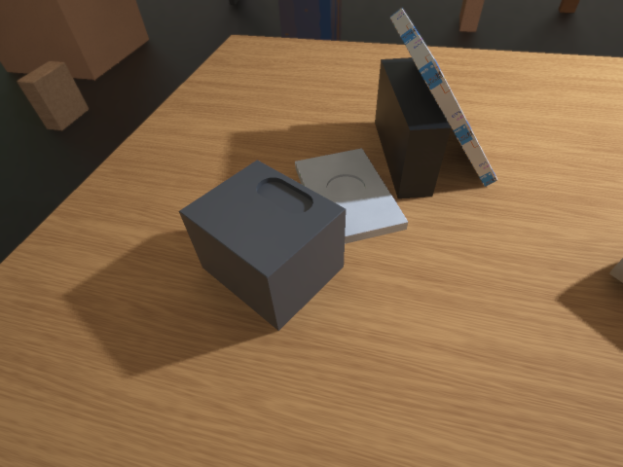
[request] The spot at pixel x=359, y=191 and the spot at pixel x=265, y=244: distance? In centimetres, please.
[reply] 14.5 cm
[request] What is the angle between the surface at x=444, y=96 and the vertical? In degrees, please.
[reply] 0°
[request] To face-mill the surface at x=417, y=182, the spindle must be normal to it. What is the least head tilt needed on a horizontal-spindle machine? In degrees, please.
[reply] 0°
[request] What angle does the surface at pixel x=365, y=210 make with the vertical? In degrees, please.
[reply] 90°
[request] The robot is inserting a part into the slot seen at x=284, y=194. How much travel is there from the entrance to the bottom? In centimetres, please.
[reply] 0.4 cm
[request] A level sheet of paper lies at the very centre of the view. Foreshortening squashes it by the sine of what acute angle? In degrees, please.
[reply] 48°
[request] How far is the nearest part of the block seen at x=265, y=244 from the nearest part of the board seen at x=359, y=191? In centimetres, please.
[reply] 0.6 cm
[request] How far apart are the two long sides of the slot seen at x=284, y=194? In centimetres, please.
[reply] 2.2 cm
